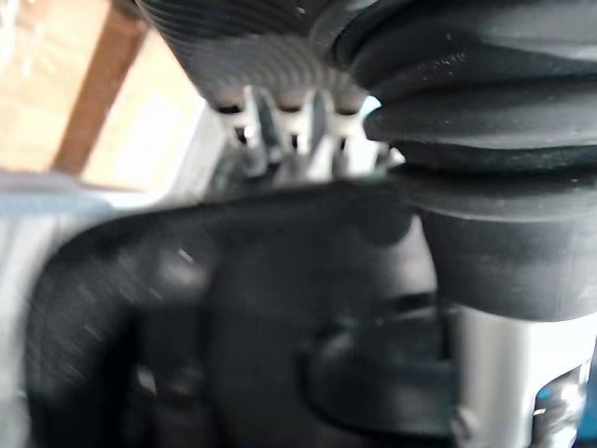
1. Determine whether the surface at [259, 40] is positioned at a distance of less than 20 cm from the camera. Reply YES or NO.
YES
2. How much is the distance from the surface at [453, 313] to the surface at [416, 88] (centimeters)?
Just about 8.0 cm.
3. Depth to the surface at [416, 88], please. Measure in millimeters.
Depth: 63 mm.
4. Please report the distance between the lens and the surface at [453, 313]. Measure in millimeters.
Roughly 105 mm from the viewpoint.
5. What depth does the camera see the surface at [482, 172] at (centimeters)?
The camera is 6.3 cm from the surface at [482, 172].
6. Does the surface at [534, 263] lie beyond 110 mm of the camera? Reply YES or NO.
NO
